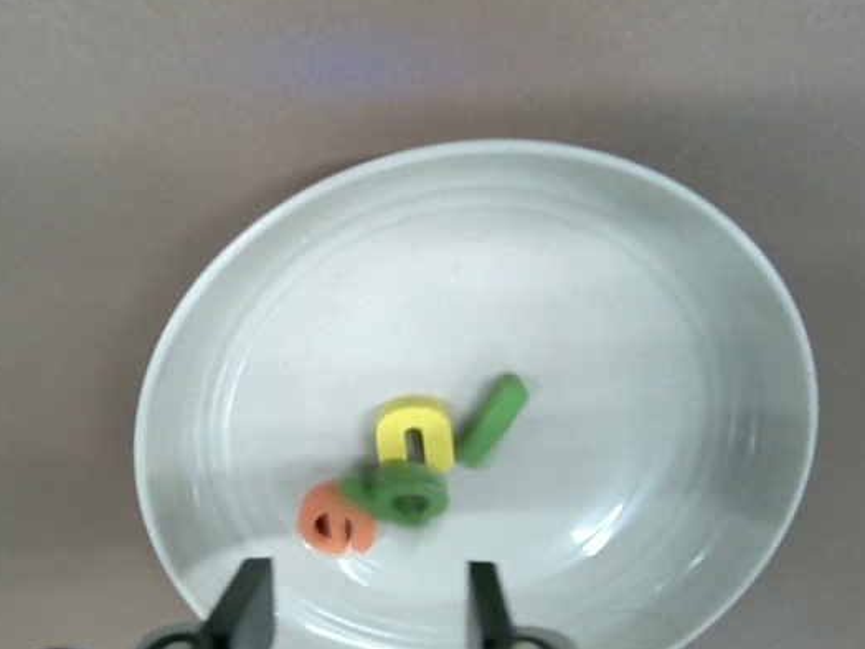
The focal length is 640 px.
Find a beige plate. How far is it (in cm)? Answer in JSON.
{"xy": [659, 380], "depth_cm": 19.8}
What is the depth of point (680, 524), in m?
0.22
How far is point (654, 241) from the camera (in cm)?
17.1
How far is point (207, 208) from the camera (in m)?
0.18
